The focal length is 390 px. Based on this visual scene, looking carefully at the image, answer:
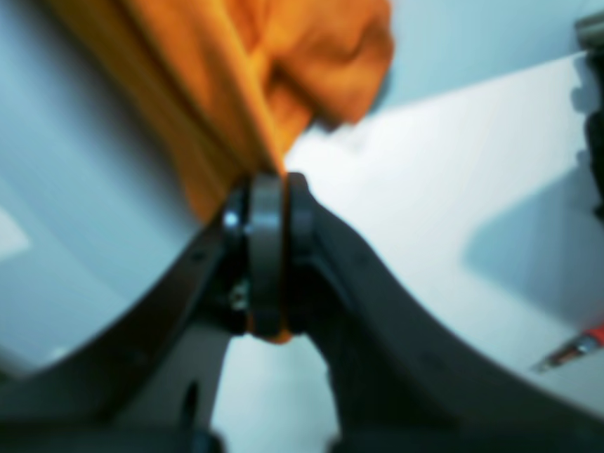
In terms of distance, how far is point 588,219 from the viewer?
35.6 centimetres

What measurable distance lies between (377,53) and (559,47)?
179mm

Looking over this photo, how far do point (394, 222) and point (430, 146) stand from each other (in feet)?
0.198

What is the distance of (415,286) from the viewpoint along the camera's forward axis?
0.291 metres

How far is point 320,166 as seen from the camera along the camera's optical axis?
24.3 centimetres

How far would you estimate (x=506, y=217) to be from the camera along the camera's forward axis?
12.60 inches

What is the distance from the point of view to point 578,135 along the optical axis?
1.109ft

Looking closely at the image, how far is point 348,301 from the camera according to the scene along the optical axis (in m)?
0.075

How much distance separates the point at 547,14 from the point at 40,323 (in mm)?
402

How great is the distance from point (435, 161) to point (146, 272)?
20.9 cm

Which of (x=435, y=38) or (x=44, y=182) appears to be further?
(x=435, y=38)

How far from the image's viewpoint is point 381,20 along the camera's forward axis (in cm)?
23.0

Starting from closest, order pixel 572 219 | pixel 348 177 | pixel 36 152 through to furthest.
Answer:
pixel 36 152 < pixel 348 177 < pixel 572 219

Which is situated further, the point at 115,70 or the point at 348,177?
the point at 348,177

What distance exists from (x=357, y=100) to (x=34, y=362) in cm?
23.0

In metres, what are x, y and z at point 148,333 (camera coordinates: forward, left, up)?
(0.062, 0.026, -0.018)

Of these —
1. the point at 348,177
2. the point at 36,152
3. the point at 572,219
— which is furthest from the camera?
the point at 572,219

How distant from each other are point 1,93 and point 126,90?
0.181 ft

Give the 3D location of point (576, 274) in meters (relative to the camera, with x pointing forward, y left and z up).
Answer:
(0.361, -0.245, -0.043)

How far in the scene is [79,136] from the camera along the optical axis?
0.602 ft

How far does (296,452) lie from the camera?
266mm

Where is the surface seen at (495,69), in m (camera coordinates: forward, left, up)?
(0.293, -0.142, 0.116)

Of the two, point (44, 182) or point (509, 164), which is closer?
point (44, 182)
